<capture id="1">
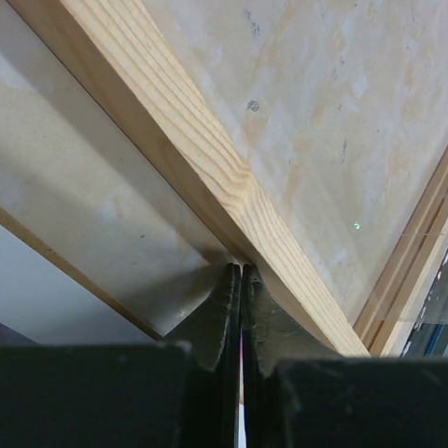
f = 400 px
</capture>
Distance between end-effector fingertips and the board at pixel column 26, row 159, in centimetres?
8.3 cm.
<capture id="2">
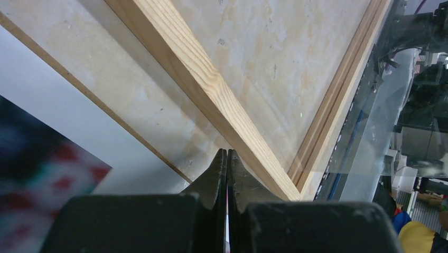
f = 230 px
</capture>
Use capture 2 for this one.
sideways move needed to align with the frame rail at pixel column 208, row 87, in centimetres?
Left by 1.0 cm.
